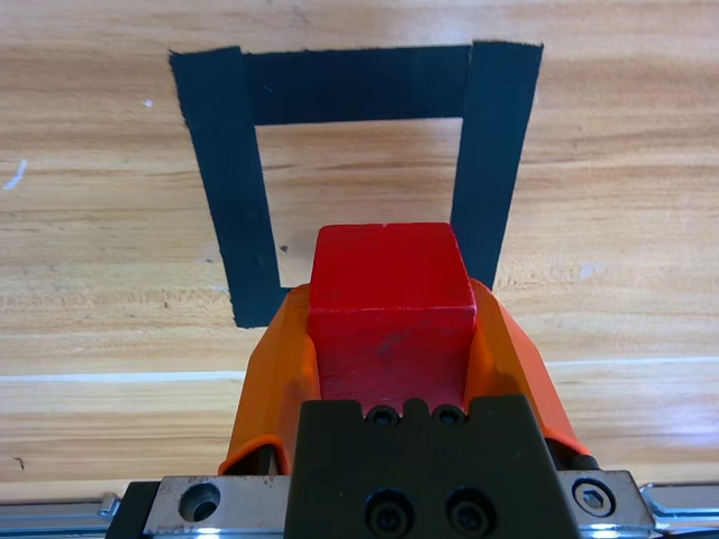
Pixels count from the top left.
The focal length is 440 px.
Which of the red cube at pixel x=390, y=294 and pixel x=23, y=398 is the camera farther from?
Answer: Between the red cube at pixel x=390, y=294 and pixel x=23, y=398, the more distant from the lens is pixel x=23, y=398.
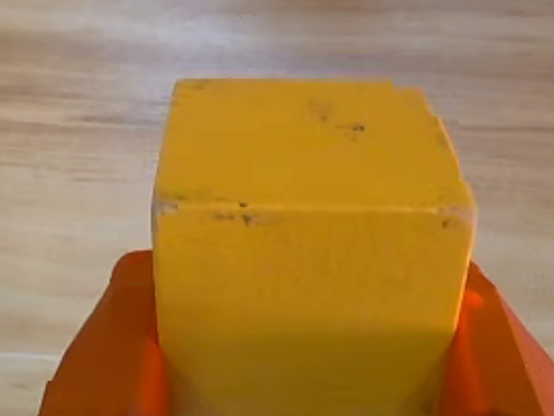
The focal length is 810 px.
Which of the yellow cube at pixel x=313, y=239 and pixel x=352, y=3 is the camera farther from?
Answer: Between the yellow cube at pixel x=313, y=239 and pixel x=352, y=3, the more distant from the lens is pixel x=352, y=3.
